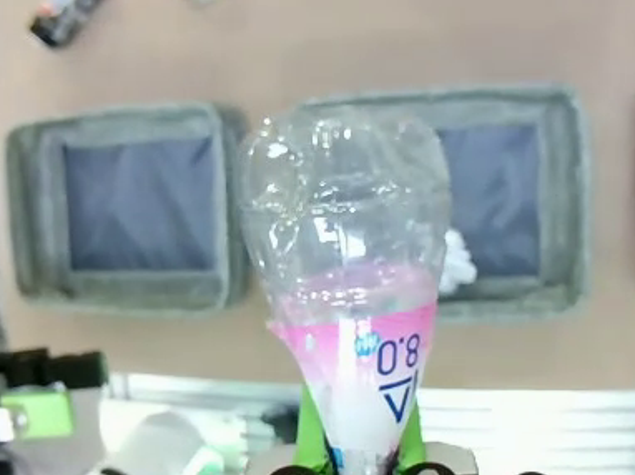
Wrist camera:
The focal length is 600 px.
Query: camera to the point at (140, 7) distance pls
I need it in m.
Result: 0.686 m
Query: How far is the point at (191, 75) from me, looking through this camera (m)?
Result: 0.680 m
Query: What's the as-the-crow-flies distance from the point at (127, 52) to the point at (140, 7) (m)?
Result: 0.058 m
Query: Which is at a greater distance from the camera, the point at (625, 62) or the point at (68, 294)?
Result: the point at (68, 294)
Query: Work out how far the point at (191, 75) is from the point at (34, 163). I need it in m.
Result: 0.235 m
Query: What's the distance to the point at (489, 193) from the camera position (m)?
Result: 0.612 m
